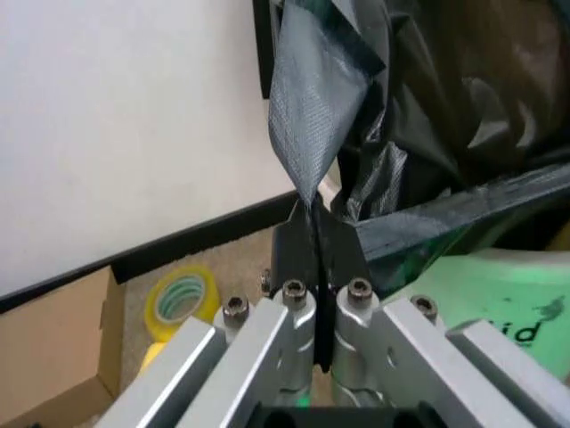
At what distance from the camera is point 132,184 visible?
0.533 m

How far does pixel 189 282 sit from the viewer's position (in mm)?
529

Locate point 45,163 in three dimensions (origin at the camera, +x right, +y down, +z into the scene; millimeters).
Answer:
(-403, -66, 479)

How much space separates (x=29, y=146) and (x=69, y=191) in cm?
7.4

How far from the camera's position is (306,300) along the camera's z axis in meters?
0.091

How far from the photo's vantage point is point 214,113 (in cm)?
52.6

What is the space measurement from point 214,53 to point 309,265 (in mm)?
459

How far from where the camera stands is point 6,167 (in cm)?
46.5

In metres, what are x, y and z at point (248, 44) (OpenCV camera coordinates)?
(-0.063, -0.222, 0.495)

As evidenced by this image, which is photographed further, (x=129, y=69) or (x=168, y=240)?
(x=168, y=240)

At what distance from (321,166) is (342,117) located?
20 mm

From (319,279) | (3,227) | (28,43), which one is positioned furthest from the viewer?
(3,227)

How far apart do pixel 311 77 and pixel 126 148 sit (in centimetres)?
48.1

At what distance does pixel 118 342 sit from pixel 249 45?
1.442 ft

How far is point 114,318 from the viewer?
489 mm

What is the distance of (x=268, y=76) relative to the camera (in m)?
0.471

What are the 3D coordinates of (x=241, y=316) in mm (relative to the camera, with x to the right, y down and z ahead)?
(-13, 23, 87)

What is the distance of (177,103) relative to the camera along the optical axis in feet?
1.645

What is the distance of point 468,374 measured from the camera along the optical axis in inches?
2.38

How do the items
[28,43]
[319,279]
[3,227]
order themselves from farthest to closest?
[3,227] → [28,43] → [319,279]

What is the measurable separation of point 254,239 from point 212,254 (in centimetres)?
9.3

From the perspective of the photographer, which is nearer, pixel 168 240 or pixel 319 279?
pixel 319 279

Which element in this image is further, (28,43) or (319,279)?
(28,43)
